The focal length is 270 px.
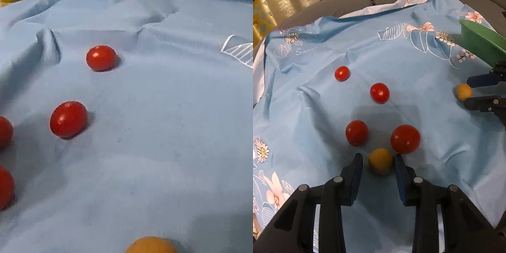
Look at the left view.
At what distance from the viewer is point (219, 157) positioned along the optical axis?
16.9cm

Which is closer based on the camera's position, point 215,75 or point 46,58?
point 215,75

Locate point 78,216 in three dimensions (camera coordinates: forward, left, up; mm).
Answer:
(149, 29, -52)

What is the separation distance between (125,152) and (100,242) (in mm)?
65

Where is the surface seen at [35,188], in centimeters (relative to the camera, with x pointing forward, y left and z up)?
(16.8, 6.1, -3.9)

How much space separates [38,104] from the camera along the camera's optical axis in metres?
0.23

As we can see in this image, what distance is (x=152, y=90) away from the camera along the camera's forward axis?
0.747 ft

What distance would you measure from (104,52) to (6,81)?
9.7cm

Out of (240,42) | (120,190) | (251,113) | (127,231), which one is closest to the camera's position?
(127,231)

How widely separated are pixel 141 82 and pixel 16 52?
142mm

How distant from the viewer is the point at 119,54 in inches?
10.55

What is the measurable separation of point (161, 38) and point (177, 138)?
118 millimetres

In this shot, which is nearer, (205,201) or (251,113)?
(205,201)

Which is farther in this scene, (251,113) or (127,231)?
(251,113)

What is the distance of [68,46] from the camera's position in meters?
0.29

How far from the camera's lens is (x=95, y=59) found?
9.94 inches

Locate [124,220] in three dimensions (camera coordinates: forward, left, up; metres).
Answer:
(0.144, 0.002, -0.052)

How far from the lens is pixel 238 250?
0.12m

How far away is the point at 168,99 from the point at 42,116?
106 millimetres

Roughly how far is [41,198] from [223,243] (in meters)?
0.12

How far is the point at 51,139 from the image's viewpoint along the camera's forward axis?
0.20m

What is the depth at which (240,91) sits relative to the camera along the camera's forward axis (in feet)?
0.71

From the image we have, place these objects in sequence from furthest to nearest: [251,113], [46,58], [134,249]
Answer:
1. [46,58]
2. [251,113]
3. [134,249]
